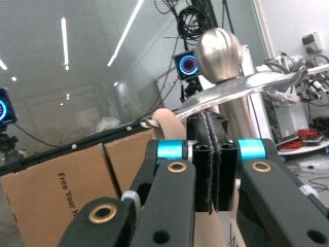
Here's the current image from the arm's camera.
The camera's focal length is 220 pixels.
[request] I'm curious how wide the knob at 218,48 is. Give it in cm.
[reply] 2.9 cm
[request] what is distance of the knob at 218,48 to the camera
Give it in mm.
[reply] 144 mm
